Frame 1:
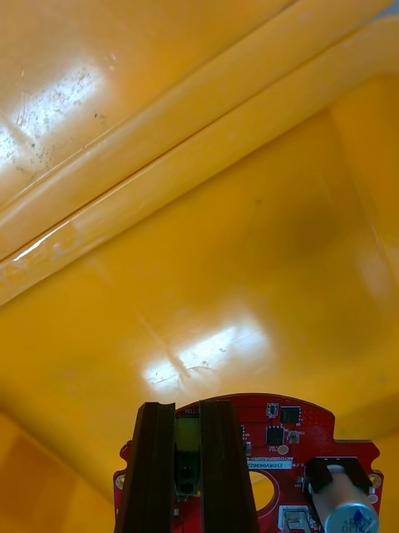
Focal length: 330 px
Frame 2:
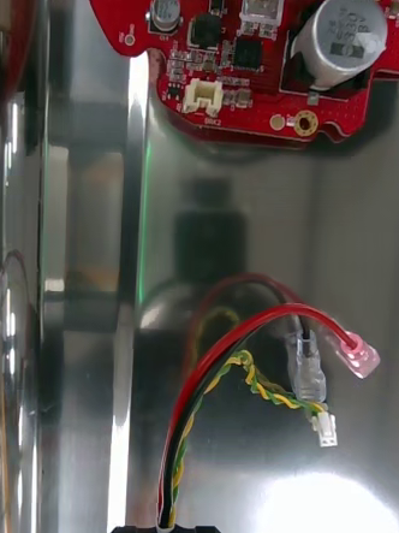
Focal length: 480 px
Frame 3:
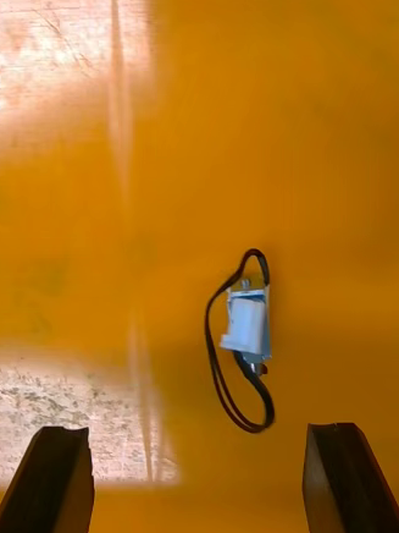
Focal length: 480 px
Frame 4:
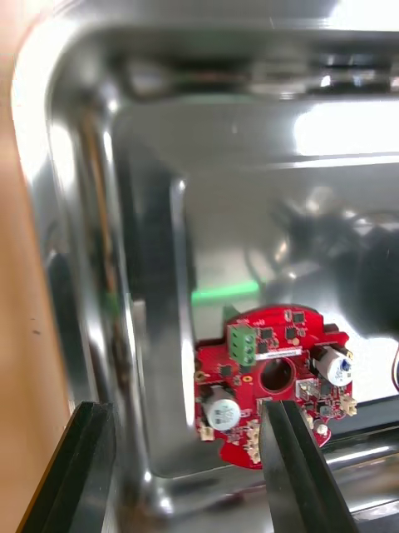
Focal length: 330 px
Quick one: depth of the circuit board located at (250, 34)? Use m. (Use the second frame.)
0.115 m

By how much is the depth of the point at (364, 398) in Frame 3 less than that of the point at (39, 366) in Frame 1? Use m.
0.088 m

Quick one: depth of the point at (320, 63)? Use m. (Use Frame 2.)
0.105 m

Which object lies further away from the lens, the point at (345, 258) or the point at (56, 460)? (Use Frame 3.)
The point at (345, 258)

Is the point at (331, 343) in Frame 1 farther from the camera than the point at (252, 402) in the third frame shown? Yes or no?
Yes

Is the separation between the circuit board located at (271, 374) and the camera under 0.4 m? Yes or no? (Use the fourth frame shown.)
Yes

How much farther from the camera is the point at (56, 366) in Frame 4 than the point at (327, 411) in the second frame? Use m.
0.026 m

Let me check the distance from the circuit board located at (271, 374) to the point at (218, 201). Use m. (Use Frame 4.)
0.096 m

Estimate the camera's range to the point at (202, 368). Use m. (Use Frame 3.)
0.147 m

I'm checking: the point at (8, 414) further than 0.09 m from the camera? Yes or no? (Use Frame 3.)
Yes

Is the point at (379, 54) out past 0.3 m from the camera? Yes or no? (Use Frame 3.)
No

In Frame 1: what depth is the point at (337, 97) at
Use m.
0.163 m

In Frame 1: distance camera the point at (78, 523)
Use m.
0.269 m

